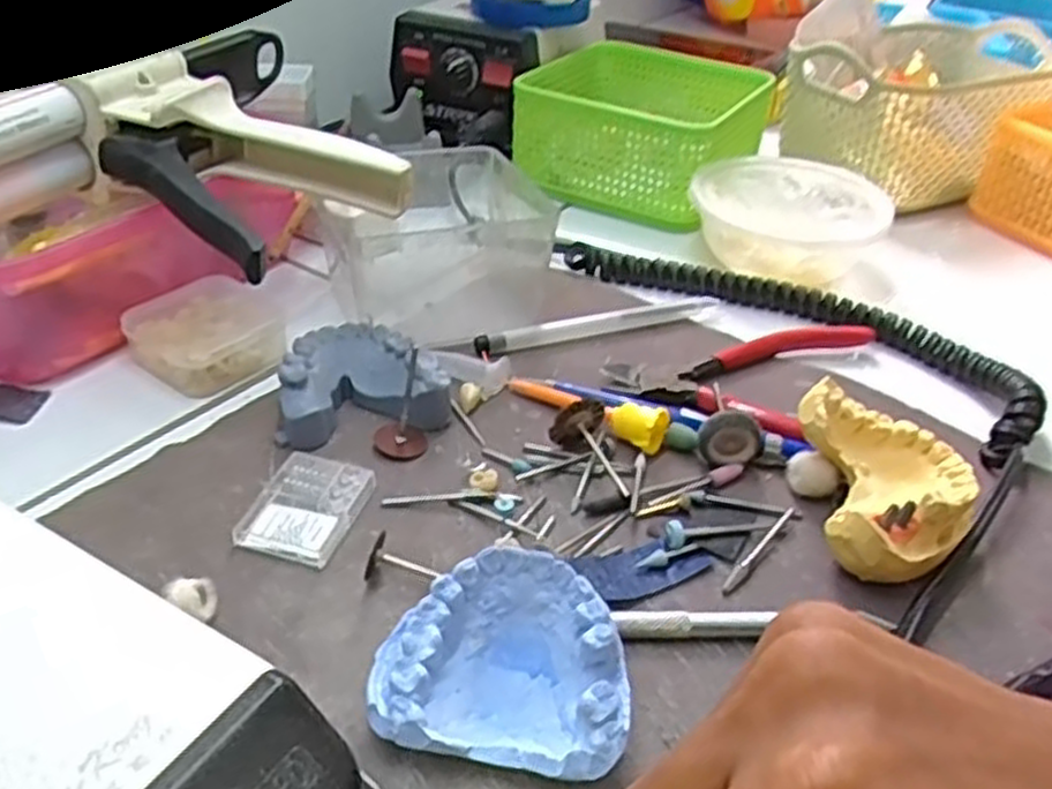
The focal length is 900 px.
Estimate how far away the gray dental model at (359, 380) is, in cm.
36.8
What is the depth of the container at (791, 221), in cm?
49.5
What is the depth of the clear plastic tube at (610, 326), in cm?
43.1
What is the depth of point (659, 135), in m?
0.545
